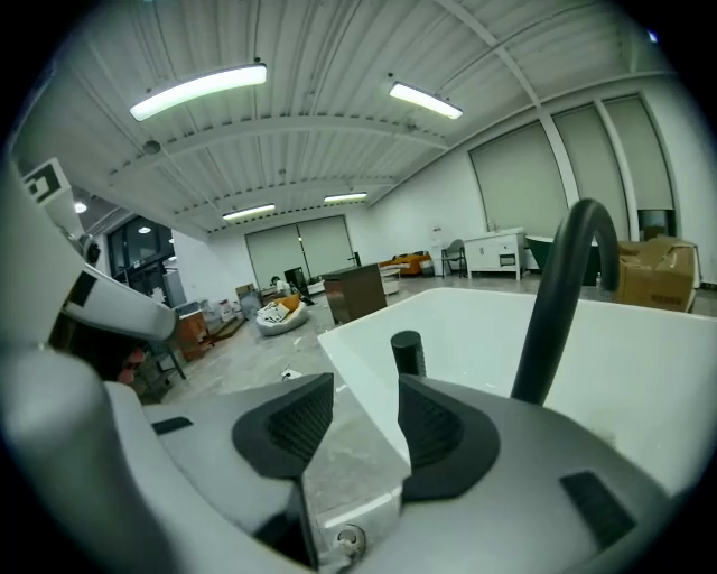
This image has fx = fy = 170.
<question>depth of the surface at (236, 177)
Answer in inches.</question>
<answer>92.6 inches</answer>
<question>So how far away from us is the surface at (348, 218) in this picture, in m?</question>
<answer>5.763 metres</answer>
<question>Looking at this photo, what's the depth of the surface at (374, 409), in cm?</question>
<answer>29.3 centimetres</answer>
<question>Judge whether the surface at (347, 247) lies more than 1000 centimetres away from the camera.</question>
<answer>no</answer>
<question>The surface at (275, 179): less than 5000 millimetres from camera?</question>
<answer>yes</answer>
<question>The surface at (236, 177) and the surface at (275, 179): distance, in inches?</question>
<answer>31.5 inches</answer>
